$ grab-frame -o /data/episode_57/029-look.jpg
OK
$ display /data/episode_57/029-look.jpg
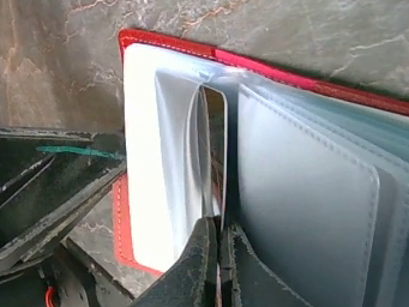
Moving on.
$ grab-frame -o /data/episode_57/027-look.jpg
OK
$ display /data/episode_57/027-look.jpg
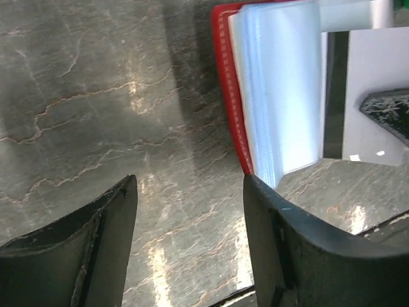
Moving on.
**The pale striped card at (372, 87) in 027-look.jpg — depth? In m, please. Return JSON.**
{"value_m": 0.191}

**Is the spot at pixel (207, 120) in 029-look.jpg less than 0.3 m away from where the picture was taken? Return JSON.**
{"value": true}

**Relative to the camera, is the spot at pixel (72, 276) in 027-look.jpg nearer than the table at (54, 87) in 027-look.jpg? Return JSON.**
{"value": true}

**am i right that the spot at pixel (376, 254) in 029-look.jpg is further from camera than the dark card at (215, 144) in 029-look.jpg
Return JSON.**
{"value": false}

